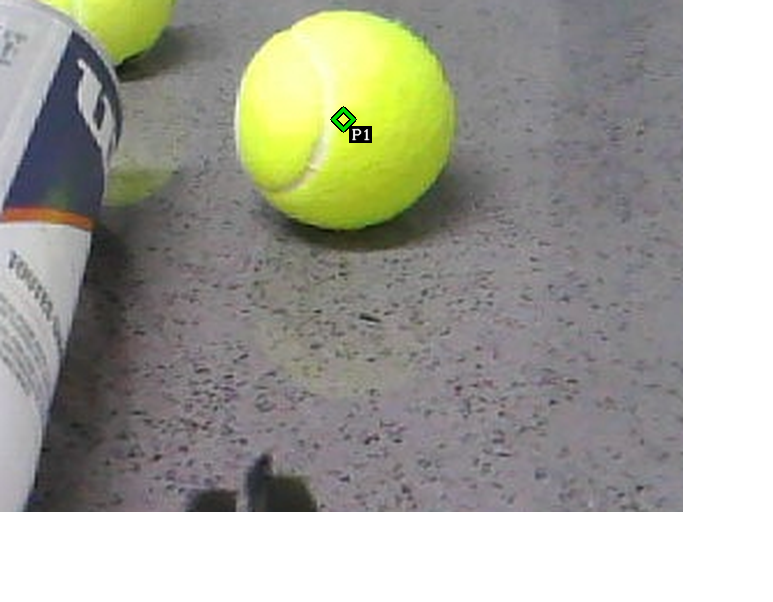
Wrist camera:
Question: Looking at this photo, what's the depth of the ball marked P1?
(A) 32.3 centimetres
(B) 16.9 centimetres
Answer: A

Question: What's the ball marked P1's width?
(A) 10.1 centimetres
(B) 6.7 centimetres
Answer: B

